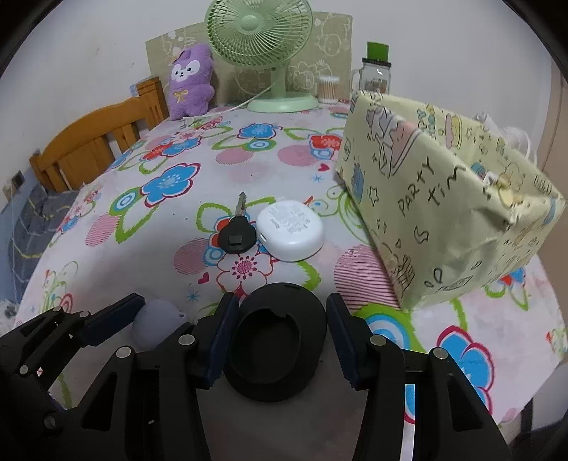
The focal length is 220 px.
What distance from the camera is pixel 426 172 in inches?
3.20

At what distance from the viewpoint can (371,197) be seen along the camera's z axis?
148 millimetres

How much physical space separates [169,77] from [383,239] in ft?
2.339

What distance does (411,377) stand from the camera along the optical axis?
61mm

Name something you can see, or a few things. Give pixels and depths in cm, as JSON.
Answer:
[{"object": "black round holder", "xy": [280, 340], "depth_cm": 10.8}, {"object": "black-headed key", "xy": [236, 237], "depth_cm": 16.9}, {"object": "white oval case", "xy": [291, 231], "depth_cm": 14.9}, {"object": "lavender case", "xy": [156, 319], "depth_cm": 11.8}]

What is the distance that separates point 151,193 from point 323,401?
0.899ft

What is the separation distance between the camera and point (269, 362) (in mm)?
102

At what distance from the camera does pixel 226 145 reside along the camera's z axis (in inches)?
11.98

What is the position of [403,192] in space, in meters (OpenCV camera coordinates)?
(0.066, -0.028, 0.105)

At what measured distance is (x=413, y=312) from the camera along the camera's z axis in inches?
4.82

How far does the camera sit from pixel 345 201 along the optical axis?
200 millimetres

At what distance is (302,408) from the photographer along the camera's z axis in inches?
3.62

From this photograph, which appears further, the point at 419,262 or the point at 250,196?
the point at 250,196

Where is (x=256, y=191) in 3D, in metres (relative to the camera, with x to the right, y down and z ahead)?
(-0.026, -0.053, 0.216)

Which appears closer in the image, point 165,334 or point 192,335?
point 192,335

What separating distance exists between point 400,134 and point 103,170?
38.70 inches

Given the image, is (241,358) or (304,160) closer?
(241,358)

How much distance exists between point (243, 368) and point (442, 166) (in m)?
0.136
